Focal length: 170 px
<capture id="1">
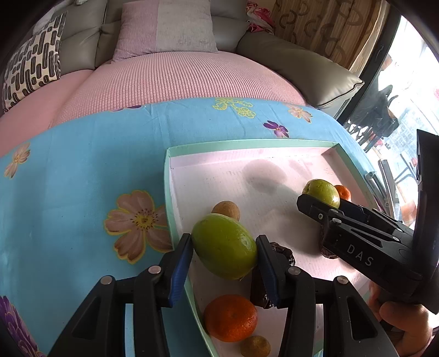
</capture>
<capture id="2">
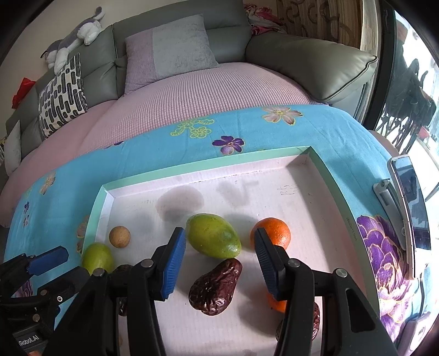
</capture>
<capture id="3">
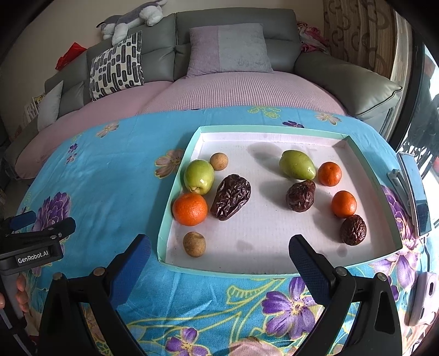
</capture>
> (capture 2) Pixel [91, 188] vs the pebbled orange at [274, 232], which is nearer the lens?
The pebbled orange at [274, 232]
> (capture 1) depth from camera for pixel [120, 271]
11.6 centimetres
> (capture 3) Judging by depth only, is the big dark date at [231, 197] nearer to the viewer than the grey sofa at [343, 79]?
Yes
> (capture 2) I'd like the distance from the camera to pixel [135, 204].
20.6 centimetres
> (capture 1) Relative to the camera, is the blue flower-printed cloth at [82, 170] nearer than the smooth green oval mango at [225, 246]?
No
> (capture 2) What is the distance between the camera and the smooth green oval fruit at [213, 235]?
13.3 centimetres
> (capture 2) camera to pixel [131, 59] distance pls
50.2 centimetres
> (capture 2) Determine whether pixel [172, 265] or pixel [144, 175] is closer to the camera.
Pixel [172, 265]
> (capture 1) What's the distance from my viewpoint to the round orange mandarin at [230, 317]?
9.0 centimetres
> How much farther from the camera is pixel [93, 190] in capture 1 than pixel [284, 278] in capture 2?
8.1 centimetres
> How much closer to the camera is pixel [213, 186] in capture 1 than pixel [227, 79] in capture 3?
36.7 centimetres
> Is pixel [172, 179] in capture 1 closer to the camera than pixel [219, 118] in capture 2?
Yes
